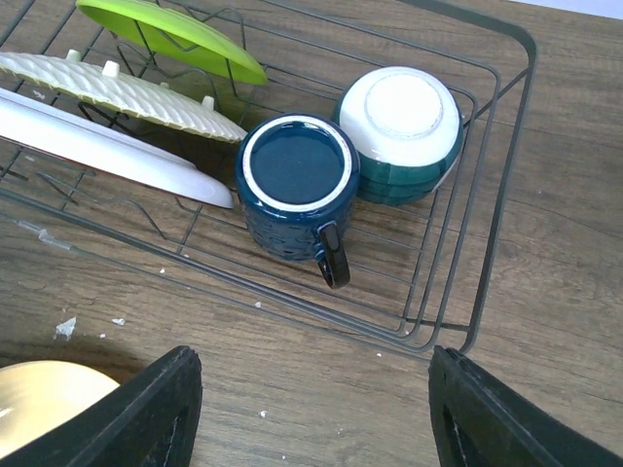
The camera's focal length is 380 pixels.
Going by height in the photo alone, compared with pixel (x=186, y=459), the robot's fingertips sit higher.
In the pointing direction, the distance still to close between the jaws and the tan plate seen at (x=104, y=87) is 0.15 metres.
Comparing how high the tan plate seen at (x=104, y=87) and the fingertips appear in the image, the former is higher.
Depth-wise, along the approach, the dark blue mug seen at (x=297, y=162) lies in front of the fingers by 0.17 metres.
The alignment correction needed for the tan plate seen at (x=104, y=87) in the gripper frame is 0.12 metres to the left and 0.06 metres up.
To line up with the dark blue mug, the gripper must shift left.
